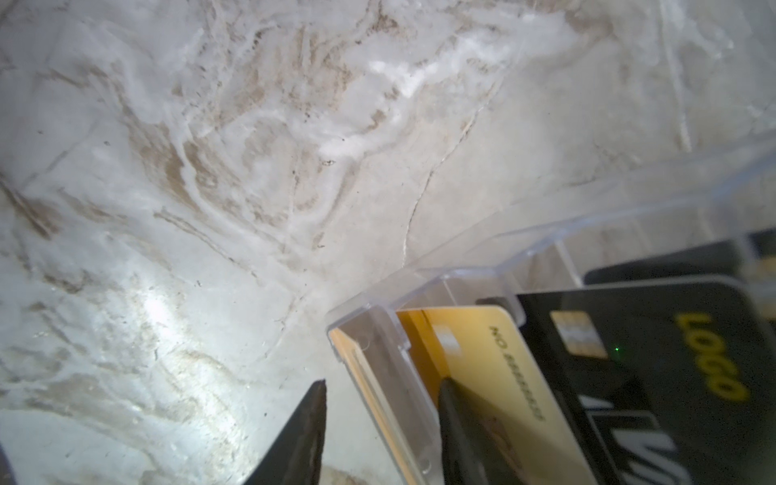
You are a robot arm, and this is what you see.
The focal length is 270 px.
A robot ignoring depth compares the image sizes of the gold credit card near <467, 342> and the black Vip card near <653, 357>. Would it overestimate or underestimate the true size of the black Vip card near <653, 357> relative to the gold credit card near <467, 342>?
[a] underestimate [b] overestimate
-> b
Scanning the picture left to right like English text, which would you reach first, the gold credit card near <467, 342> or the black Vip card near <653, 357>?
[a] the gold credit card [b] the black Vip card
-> a
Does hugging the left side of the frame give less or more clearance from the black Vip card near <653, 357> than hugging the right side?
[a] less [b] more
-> b
